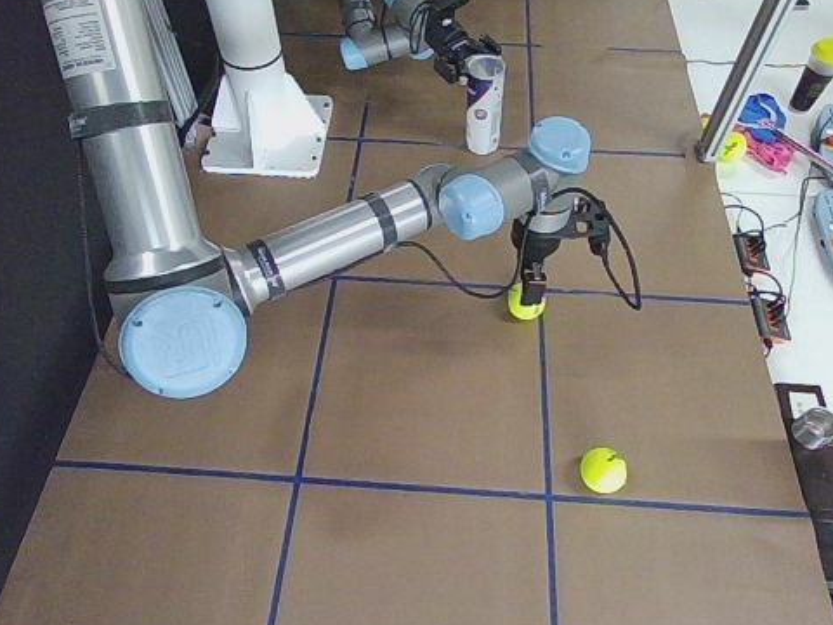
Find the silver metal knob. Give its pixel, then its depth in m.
(813, 429), 1.079 m
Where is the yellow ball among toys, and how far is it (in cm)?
(733, 148), 154.6 cm
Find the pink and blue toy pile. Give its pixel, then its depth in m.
(767, 139), 1.606 m
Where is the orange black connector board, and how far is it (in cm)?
(767, 301), 129.4 cm
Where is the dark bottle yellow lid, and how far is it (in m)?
(826, 52), 1.560 m
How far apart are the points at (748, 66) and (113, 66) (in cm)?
115.7
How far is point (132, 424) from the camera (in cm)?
107.5
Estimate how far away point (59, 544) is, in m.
0.962
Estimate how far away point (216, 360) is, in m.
0.633
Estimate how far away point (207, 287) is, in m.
0.621
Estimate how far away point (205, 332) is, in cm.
61.9
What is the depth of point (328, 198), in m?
1.378
